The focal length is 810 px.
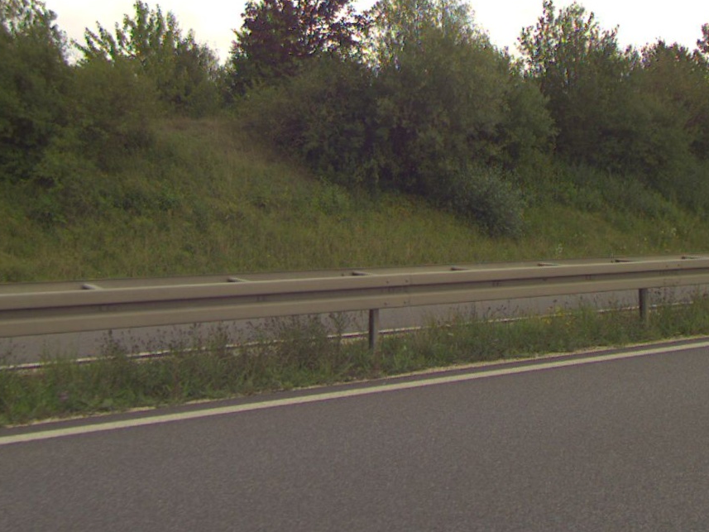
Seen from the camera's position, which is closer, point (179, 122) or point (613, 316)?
point (613, 316)

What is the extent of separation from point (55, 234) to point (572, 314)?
14.1 meters

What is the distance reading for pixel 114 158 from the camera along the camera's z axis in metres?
23.2

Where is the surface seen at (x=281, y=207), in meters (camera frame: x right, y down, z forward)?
(-2.18, -1.69, 24.07)

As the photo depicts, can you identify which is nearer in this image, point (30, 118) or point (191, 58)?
point (30, 118)

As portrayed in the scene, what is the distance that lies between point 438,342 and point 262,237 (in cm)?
1469

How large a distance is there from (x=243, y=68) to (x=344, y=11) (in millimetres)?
8759

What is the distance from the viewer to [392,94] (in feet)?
88.0

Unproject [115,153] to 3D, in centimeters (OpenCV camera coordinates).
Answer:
(-705, -317, 2337)

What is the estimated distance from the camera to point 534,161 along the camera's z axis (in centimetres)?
3333

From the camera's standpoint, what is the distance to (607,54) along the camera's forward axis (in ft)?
118

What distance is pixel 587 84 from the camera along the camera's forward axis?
33.7m

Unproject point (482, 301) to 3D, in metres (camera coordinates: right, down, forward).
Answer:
(1.38, 0.36, 9.06)

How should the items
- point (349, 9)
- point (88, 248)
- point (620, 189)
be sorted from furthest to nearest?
point (620, 189) → point (349, 9) → point (88, 248)

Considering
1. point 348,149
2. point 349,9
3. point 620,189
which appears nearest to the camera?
point 348,149

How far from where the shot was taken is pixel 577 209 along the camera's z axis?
31271 millimetres

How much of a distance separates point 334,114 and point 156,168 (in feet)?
21.2

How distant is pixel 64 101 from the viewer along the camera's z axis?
2199 centimetres

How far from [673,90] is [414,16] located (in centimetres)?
1907

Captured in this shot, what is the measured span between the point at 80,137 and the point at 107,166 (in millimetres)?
1496

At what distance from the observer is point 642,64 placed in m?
34.1

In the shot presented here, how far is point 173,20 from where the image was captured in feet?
115

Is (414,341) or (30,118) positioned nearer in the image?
(414,341)
